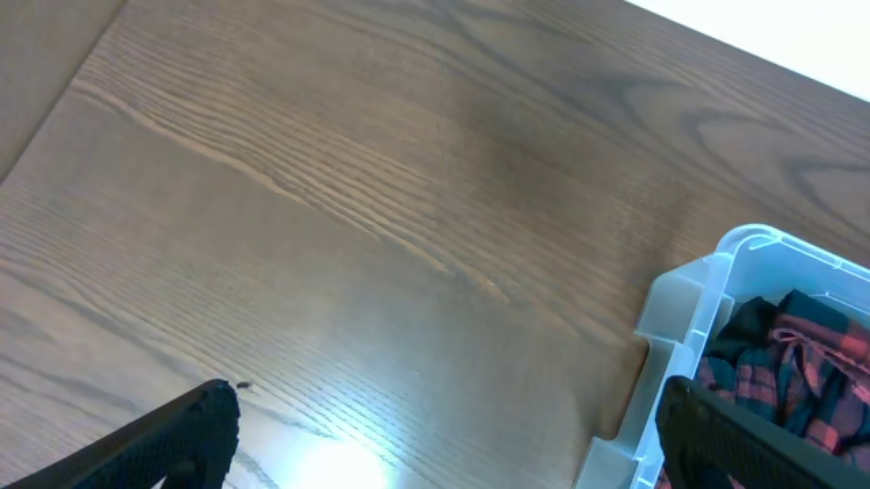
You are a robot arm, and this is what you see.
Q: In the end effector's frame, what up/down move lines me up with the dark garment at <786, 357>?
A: The up/down offset of the dark garment at <786, 357> from the tool axis, in the gripper's frame, is 15 cm down.
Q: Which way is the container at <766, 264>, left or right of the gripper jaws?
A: With the gripper as reference, the container at <766, 264> sits to the right.
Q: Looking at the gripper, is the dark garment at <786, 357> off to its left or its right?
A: In the photo, the dark garment at <786, 357> is found to the right of the gripper.
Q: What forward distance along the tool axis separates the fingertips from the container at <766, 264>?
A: Projected onto the approach axis, the distance from the fingertips to the container at <766, 264> comes to 22 cm.
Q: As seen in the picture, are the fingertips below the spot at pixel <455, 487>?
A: No.
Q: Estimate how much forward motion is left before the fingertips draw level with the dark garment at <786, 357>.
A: Along the tool axis, the dark garment at <786, 357> sits beyond the tool tip by 19 cm.
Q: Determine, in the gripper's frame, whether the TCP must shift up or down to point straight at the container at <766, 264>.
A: In the end effector's frame, the vertical direction toward the container at <766, 264> is down.
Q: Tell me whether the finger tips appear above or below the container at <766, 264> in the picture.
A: The finger tips appear below the container at <766, 264> in the picture.
